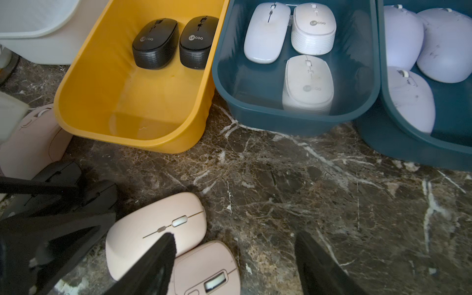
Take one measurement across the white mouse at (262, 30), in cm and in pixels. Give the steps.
Actual size ≈ 5.5 cm
Edges: (248, 27), (285, 37)
Size in the image = √((285 − 248)² + (37 − 27)²) = 38 px
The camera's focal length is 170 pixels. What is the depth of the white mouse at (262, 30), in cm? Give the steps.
Depth = focal length × actual size / size in the image = 170 × 5.5 / 38 = 24.6 cm
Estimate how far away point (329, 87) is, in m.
0.197
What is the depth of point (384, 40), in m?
0.168
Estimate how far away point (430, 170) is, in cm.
18.9
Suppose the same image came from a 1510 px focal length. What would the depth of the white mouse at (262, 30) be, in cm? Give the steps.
Depth = focal length × actual size / size in the image = 1510 × 5.5 / 38 = 218.6 cm
